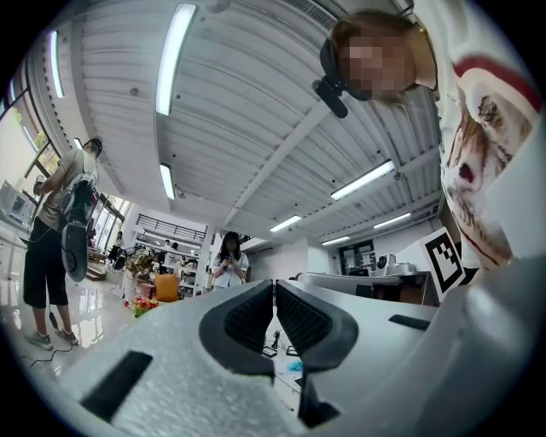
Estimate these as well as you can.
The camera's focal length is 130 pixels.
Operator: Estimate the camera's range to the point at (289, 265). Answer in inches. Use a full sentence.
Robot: In camera coordinates, the point at (289, 265) has a depth of 221.6 inches.
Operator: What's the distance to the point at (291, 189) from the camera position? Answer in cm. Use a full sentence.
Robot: The point at (291, 189) lies at roughly 290.5 centimeters from the camera.
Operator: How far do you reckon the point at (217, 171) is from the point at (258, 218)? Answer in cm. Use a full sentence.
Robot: Taking depth into account, the point at (217, 171) and the point at (258, 218) are 221.7 centimeters apart.
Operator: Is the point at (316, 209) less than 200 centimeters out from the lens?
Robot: no
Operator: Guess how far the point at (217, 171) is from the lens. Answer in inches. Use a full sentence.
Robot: The point at (217, 171) is at a depth of 96.3 inches.
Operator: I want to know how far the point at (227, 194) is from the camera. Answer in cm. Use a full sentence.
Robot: The point at (227, 194) has a depth from the camera of 315.1 centimeters.
